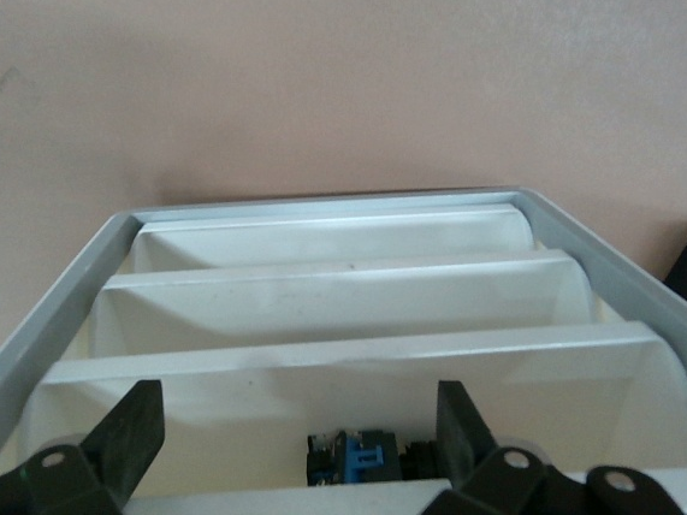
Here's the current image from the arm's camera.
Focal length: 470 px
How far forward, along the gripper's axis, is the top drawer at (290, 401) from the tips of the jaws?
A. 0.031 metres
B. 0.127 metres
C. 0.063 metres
A. 0.031 metres
